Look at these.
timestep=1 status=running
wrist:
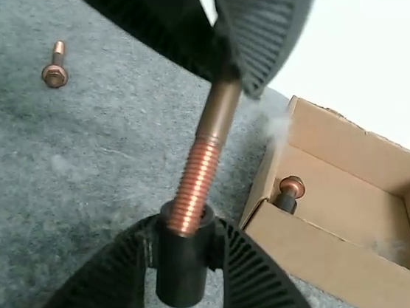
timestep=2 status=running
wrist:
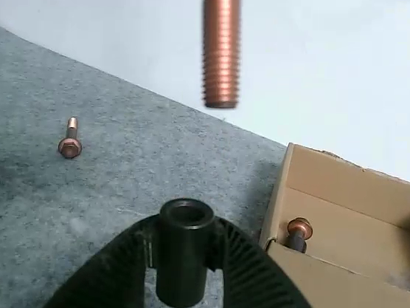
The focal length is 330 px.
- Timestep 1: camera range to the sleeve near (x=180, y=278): 112 mm
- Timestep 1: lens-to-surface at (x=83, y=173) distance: 231 mm
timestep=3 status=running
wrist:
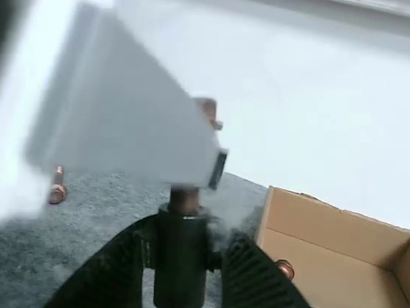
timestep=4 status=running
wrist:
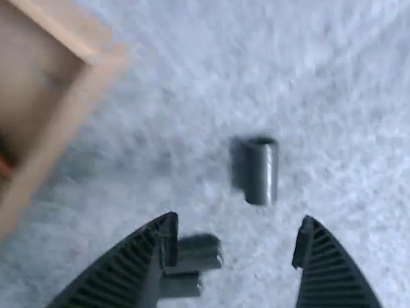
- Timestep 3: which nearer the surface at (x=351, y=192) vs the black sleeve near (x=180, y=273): The black sleeve near (x=180, y=273)
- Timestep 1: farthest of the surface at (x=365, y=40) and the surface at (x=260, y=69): The surface at (x=365, y=40)
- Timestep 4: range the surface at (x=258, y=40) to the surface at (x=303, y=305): 124 mm
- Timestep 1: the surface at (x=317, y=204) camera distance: 284 mm
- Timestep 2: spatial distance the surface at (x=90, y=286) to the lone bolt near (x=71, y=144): 249 mm
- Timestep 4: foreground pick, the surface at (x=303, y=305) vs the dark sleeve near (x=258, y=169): The surface at (x=303, y=305)
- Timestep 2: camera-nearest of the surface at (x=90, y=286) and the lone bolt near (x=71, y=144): The surface at (x=90, y=286)
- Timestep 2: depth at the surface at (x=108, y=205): 273 mm
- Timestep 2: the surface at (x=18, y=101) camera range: 392 mm
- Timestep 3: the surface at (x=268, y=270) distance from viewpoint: 94 mm
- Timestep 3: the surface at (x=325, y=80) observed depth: 399 mm
